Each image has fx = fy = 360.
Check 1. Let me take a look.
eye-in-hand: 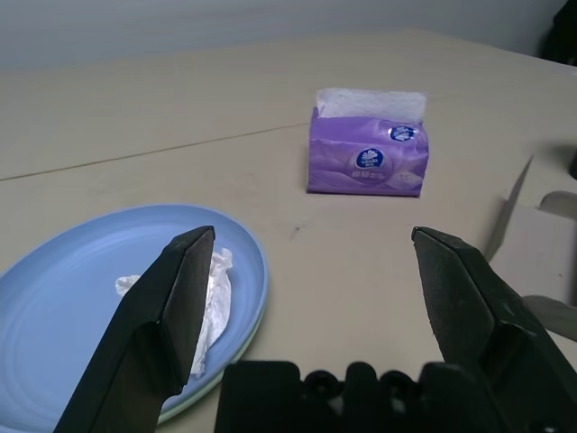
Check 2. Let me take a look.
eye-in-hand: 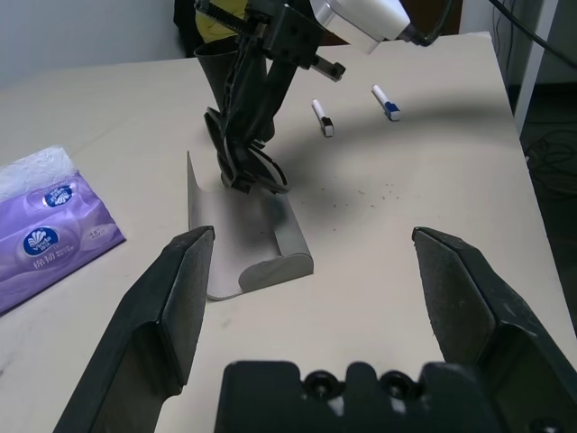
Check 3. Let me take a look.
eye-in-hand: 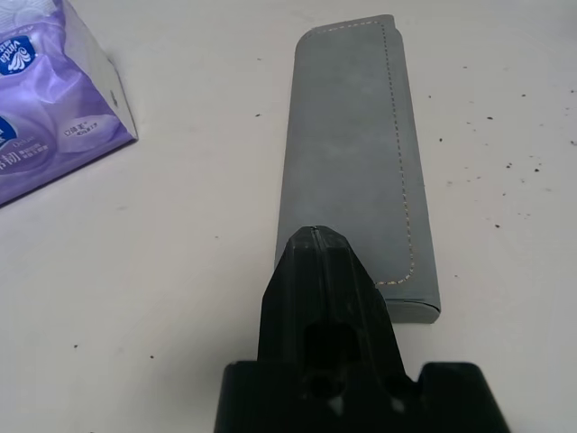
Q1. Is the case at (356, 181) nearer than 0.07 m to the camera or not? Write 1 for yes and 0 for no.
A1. 0

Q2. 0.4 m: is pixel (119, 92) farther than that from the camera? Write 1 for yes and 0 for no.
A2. 0

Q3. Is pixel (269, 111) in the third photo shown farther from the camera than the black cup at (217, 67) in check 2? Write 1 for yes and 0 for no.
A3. 0

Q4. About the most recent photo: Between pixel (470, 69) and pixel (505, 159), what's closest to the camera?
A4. pixel (505, 159)

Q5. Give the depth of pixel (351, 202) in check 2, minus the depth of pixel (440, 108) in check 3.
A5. 0.145 m

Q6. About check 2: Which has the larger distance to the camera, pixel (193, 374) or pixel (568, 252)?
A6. pixel (568, 252)

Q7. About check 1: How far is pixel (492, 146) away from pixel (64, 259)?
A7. ~0.482 m

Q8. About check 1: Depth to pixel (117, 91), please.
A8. ~0.672 m

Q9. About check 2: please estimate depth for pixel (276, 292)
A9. ~0.258 m

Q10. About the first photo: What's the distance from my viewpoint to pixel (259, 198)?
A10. ~0.370 m

